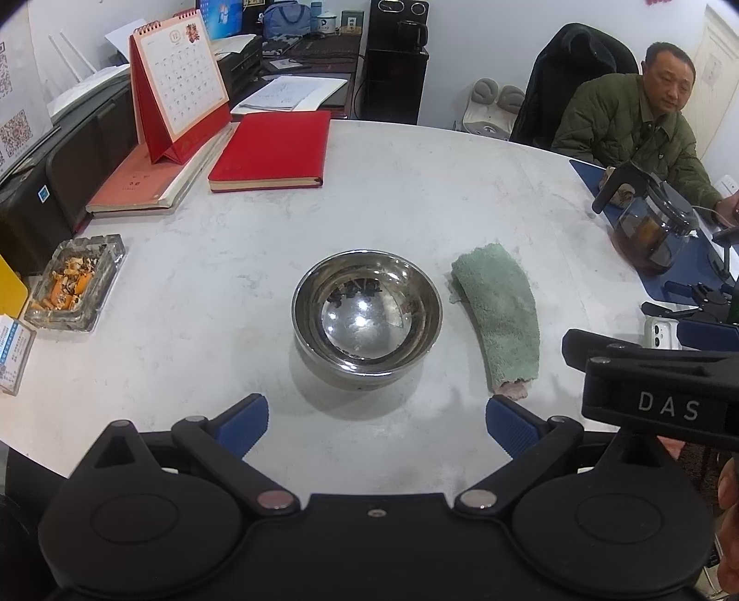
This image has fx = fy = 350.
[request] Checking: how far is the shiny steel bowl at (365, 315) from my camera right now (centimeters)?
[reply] around 29.9 cm
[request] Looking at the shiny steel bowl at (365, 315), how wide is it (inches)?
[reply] around 4.9 in
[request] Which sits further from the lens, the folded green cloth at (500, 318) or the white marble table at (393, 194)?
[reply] the white marble table
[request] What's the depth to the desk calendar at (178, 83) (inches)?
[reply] around 14.4 in
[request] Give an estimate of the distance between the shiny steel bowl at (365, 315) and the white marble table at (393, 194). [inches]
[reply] around 9.6 in
